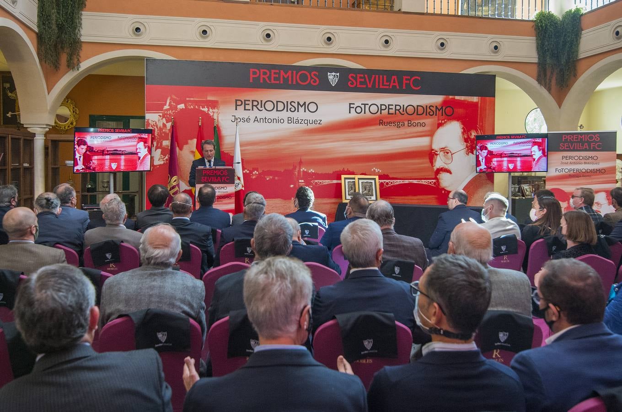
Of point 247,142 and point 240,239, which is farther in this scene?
point 247,142

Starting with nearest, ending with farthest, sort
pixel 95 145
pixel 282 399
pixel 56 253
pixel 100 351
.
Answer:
pixel 282 399 → pixel 100 351 → pixel 56 253 → pixel 95 145

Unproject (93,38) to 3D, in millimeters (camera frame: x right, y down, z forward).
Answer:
(-3964, -3049, 9445)

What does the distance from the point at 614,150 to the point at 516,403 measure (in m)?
7.72

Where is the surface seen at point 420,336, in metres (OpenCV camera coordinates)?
(0.52, 0.62, 2.46)

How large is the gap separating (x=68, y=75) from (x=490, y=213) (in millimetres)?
7995

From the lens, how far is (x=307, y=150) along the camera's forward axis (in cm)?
827

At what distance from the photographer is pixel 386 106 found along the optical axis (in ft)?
28.0

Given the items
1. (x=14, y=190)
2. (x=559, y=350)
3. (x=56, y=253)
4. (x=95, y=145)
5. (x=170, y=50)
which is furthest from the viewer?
(x=170, y=50)

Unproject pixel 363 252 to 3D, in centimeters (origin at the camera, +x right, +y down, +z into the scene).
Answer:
(25, 23, 250)

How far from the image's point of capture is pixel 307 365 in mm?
1388

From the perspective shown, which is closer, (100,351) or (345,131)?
(100,351)

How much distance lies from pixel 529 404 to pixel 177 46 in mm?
9473

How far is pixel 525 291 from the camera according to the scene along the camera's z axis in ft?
8.26

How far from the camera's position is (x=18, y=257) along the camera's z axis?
10.6ft

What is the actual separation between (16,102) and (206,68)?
19.9 ft

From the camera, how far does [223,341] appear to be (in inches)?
84.9

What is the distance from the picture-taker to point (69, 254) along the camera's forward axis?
354 centimetres

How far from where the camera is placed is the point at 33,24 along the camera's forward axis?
8.69 metres

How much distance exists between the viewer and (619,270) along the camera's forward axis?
3783 mm

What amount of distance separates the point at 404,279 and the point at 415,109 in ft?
18.9

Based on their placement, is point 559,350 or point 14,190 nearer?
point 559,350

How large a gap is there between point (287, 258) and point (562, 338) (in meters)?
0.92
